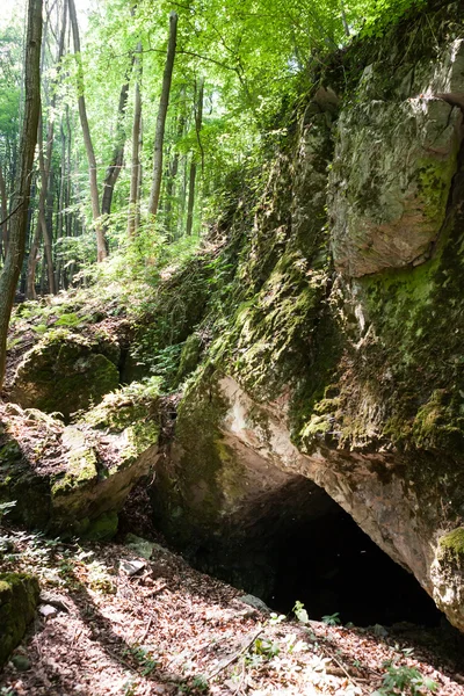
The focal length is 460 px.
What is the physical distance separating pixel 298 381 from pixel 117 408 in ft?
9.40

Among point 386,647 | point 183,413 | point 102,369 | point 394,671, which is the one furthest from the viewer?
point 102,369

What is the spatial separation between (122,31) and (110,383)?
24.5 feet

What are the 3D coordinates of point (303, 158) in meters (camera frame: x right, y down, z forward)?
(0.87, -2.32, 5.57)

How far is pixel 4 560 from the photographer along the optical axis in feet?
13.7

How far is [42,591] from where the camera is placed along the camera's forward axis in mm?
4039

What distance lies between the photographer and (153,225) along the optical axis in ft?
29.4

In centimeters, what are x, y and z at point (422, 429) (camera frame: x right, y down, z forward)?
(157, 67, 374)

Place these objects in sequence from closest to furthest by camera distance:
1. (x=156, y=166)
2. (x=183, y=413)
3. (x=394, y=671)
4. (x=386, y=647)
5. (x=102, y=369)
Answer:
(x=394, y=671), (x=386, y=647), (x=183, y=413), (x=102, y=369), (x=156, y=166)

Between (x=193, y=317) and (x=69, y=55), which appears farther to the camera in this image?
(x=69, y=55)

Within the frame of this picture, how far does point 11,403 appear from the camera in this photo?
7.21m

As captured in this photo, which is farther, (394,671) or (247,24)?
(247,24)

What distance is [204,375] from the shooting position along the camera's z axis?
20.0 ft

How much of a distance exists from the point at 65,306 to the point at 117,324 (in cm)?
152

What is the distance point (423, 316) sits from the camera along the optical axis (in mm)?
4141

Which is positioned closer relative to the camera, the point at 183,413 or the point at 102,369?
the point at 183,413

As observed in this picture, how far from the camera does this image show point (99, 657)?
11.5 ft

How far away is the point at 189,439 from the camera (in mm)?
6418

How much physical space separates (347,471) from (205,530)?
3235mm

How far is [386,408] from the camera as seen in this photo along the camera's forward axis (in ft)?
13.5

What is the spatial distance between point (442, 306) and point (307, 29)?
448 centimetres

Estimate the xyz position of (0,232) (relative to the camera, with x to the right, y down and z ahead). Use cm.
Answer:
(-1001, -499, 1969)

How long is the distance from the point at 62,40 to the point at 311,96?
42.4ft
